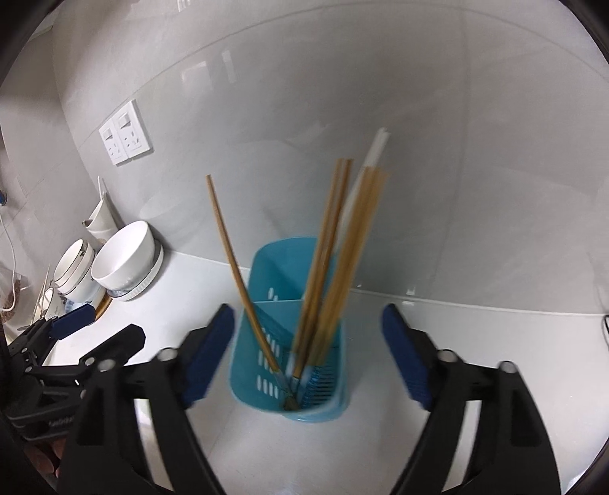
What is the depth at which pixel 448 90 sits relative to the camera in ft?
0.405

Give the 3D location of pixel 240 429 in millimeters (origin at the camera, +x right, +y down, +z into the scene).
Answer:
(-84, 221, 212)

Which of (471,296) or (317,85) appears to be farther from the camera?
(471,296)

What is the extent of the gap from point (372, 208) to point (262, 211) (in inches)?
6.68

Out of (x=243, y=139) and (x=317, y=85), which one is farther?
(x=243, y=139)

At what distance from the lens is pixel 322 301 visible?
178mm

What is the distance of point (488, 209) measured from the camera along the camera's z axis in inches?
6.92

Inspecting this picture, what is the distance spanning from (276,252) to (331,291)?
9.5 cm

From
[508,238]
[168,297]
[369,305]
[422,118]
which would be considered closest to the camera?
[422,118]

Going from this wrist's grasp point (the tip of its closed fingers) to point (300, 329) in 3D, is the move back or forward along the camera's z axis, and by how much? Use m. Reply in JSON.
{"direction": "forward", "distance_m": 0.056}

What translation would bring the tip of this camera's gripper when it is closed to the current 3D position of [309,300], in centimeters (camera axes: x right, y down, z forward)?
(-0.1, 0.5, 5.2)

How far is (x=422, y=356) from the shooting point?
7.4 cm

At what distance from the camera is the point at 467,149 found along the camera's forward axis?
0.489ft

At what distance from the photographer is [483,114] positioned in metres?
0.123

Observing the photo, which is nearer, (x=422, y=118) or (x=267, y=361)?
(x=422, y=118)

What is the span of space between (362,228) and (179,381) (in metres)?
0.137

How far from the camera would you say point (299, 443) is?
0.641 ft

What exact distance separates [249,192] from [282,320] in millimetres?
156

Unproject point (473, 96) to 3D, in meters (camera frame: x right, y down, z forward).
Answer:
(0.125, -0.116, 0.117)

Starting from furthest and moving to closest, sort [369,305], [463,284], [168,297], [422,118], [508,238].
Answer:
[168,297], [369,305], [463,284], [508,238], [422,118]

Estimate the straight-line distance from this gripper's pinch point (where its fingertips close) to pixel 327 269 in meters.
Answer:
0.053

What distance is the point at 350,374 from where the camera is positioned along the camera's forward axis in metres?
0.249

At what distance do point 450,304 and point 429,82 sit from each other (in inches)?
11.03

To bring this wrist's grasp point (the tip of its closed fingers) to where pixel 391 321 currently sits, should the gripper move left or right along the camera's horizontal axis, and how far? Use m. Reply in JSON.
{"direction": "right", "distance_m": 0.038}

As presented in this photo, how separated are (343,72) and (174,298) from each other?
1.427 ft

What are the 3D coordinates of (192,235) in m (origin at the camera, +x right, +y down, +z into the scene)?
(-0.220, -0.024, 0.399)

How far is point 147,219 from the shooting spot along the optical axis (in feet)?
1.399
